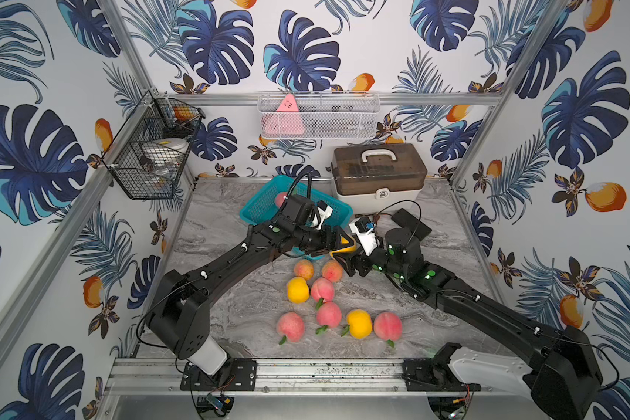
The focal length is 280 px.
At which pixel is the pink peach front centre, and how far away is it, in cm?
(328, 314), 80.6 cm
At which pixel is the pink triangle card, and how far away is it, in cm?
(284, 126), 90.4 cm
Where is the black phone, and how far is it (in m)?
(403, 217), 1.090 m
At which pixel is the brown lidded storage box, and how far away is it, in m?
(379, 178), 0.963 m
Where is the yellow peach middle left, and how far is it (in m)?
(298, 291), 0.858 m
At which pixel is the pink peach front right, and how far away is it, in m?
(388, 327), 0.780 m
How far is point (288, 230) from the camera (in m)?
0.646
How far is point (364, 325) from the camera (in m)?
0.802
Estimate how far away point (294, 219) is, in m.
0.640
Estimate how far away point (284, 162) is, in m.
1.216
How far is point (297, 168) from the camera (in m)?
1.238
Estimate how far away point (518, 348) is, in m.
0.451
